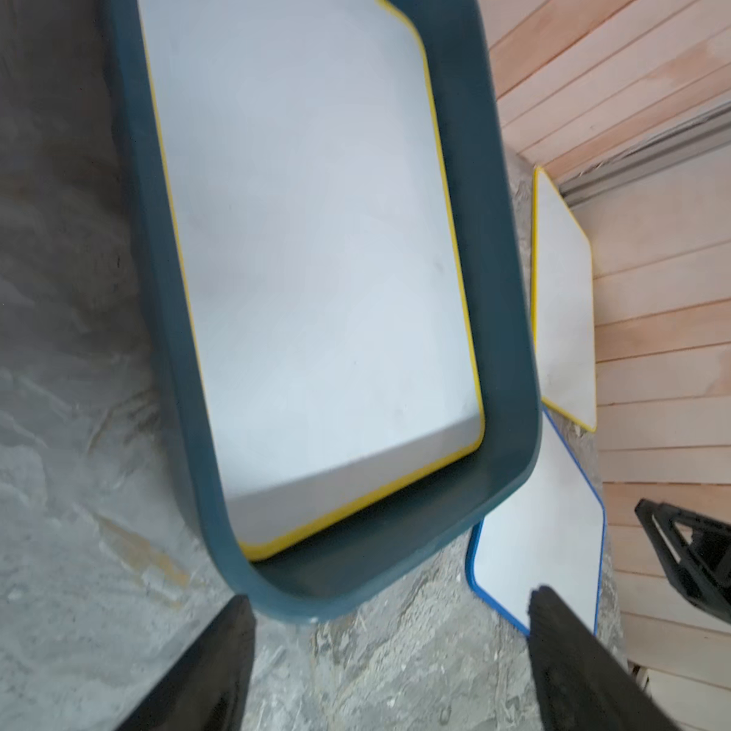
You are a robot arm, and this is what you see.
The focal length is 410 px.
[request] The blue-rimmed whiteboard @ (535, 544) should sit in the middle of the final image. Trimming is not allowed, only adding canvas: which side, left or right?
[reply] right
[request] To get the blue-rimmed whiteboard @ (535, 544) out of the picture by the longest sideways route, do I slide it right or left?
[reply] left
